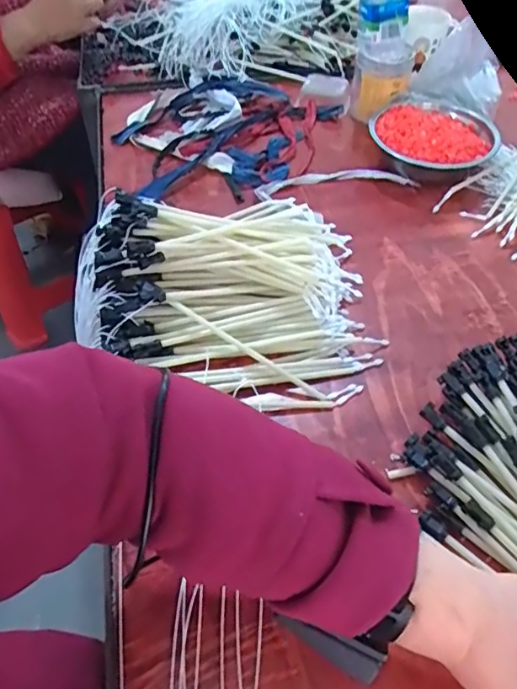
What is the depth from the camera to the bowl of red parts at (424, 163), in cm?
69.8
